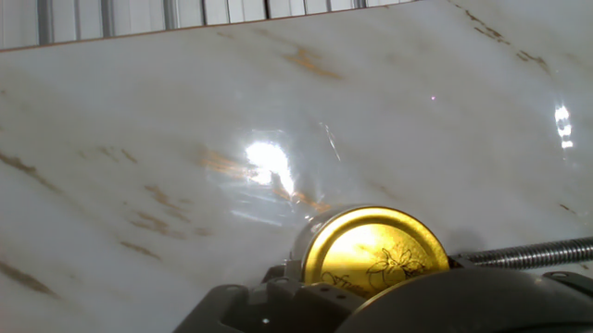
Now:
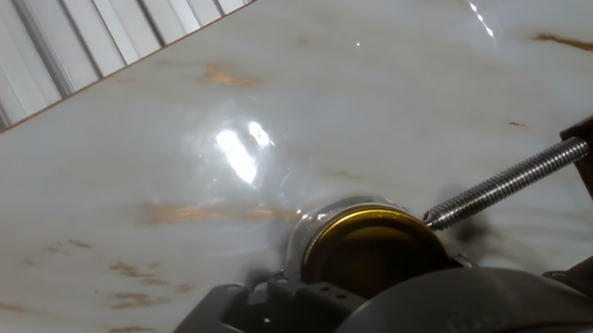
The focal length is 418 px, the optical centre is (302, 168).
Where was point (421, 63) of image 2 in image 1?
[490, 117]
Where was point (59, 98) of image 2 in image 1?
[163, 28]
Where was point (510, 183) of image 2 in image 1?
[536, 258]
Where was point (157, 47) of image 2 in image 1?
[262, 17]
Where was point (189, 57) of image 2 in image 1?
[285, 36]
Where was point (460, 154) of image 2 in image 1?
[497, 214]
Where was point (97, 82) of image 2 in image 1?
[199, 27]
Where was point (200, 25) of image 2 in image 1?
[306, 12]
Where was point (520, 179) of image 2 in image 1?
[547, 258]
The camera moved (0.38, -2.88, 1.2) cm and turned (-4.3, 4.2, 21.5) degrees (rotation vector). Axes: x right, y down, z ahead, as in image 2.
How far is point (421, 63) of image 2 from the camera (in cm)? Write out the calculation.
Match in image 1: (490, 117)
Lens distortion: small
Without the rotation = (490, 117) rotated by (4.3, -4.2, -21.5) degrees = (421, 28)
Parallax in y = 28 - 63 = -35 px
Pixels from centre = 28 - 168 = -140 px
Depth = (focal length · move down - pixels from centre · move ahead) / parallax = (418 · (-2.88) - (-140) · 1.2) / (-35) = (-1203.84 - (-168)) / (-35) = -1035.84 / (-35) = 29.6 cm
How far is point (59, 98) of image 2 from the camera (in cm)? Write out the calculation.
Match in image 1: (163, 28)
Lens distortion: small
Without the rotation = (163, 28) rotated by (4.3, -4.2, -21.5) degrees = (74, 59)
Parallax in y = 59 - 98 = -39 px
Pixels from centre = 59 - 168 = -109 px
Depth = (focal length · move down - pixels from centre · move ahead) / parallax = (418 · (-2.88) - (-109) · 1.2) / (-39) = (-1203.84 - (-130.8)) / (-39) = -1073.04 / (-39) = 27.5 cm
